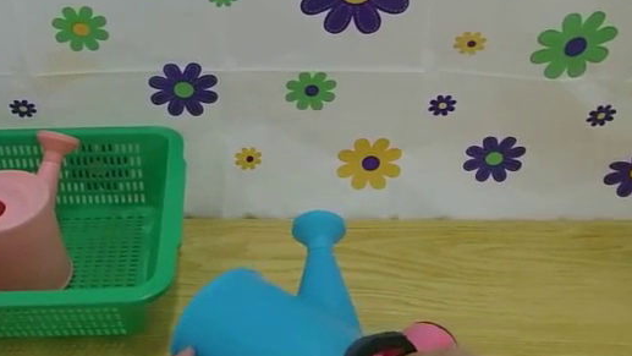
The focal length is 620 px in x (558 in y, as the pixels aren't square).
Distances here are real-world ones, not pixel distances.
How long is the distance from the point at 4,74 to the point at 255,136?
26.9 cm

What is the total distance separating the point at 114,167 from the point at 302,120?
0.214 metres

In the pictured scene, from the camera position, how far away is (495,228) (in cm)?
71.8

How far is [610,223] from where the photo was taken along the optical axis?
2.423 ft

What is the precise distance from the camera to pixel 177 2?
57.0 centimetres

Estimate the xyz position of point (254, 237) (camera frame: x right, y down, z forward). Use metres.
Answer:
(-0.068, 0.073, 0.675)

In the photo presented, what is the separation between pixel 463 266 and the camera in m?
0.664

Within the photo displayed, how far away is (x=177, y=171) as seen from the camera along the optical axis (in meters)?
0.588

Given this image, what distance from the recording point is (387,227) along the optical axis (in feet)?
2.341

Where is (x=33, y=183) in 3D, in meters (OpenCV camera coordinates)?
(-0.254, 0.006, 0.536)

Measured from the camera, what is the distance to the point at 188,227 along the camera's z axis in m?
0.691

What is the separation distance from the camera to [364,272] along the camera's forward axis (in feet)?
2.168

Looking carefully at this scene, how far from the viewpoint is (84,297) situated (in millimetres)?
470

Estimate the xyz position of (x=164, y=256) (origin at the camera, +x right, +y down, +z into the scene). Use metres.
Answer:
(-0.123, 0.071, 0.496)

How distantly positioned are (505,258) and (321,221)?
10.52 inches
